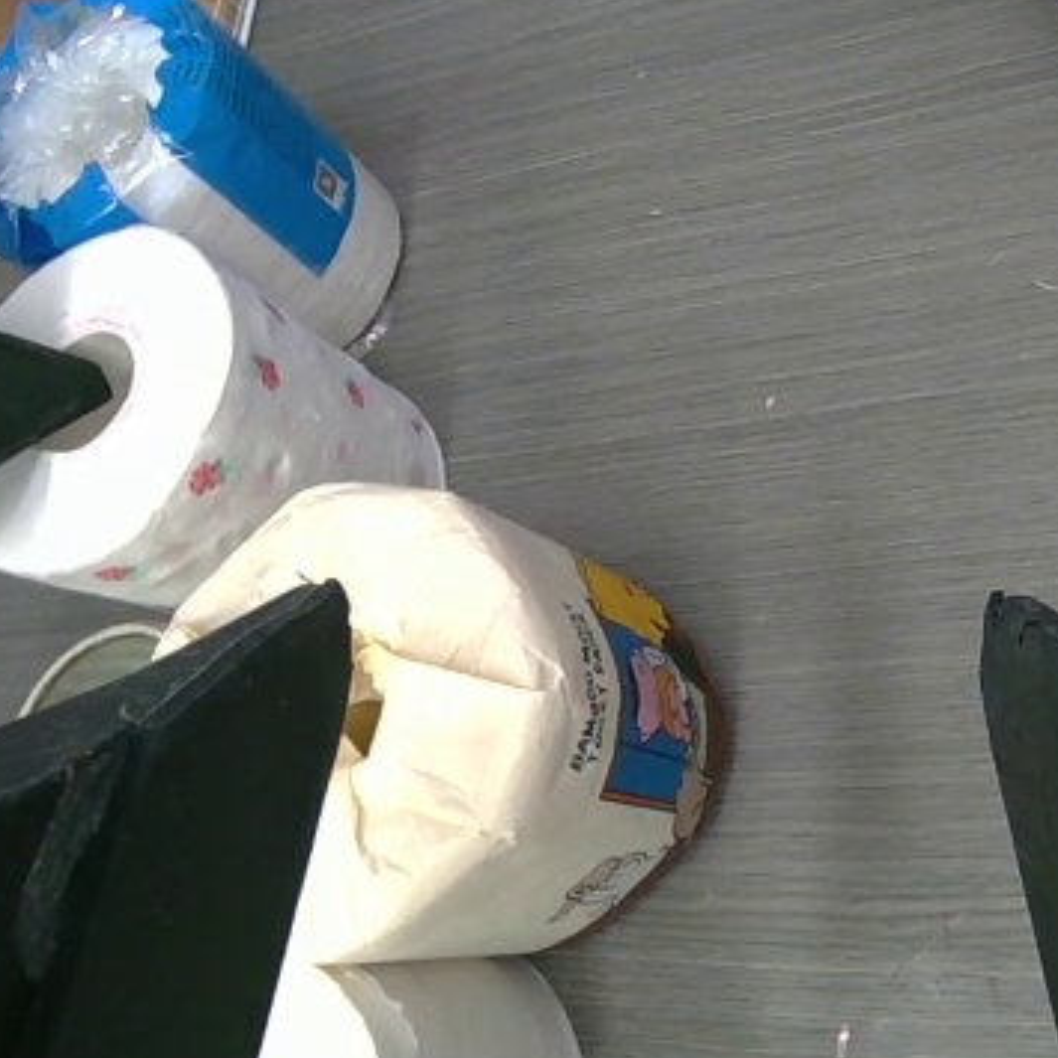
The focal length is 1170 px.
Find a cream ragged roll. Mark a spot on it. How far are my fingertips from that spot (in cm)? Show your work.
Where the fingertips would meet: at (656, 622), depth ≈ 14.9 cm
Cream ragged roll: at (531, 737), depth ≈ 25.7 cm
Forward = object depth − fingertip depth = 25.7 − 14.9 = 10.8 cm
Right of the fingertips ≈ -2.9 cm
Down from the fingertips ≈ 3.8 cm
Straight-line distance = √(forward² + right² + down²) = √(10.8² + (-2.9)² + 3.8²) = 11.8 cm
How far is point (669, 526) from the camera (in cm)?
38.6
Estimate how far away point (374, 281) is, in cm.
44.7
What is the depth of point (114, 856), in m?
0.089
